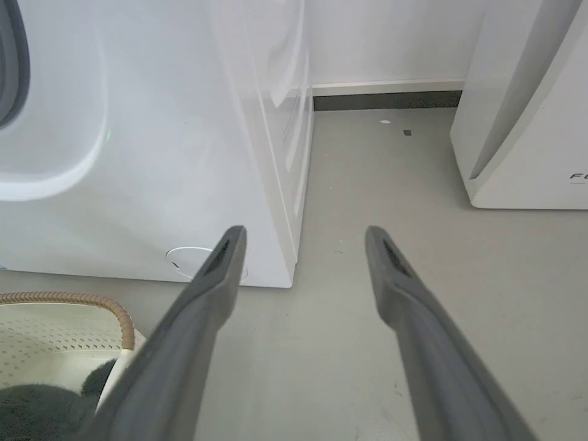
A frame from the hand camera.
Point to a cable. Not in frame
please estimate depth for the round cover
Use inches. Approximately 16.7 inches
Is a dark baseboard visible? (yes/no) Yes
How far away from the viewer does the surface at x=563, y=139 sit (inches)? Approximately 15.1 inches
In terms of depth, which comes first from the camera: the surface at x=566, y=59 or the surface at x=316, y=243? The surface at x=566, y=59
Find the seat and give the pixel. Not in view
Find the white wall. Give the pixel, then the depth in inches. x=392, y=37, 25.1 inches
